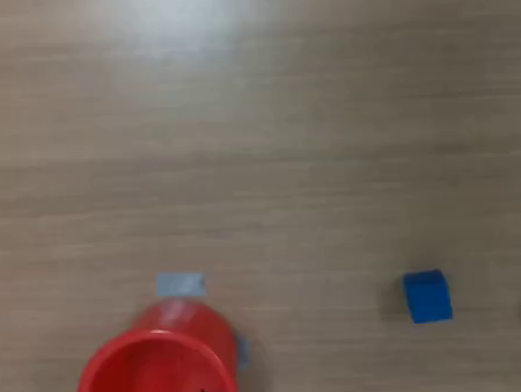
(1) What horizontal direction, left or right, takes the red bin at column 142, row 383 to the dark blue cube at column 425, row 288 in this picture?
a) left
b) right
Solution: b)
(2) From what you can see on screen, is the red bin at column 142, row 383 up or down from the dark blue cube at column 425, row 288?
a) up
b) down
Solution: b)
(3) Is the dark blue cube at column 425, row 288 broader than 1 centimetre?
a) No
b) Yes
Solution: b)
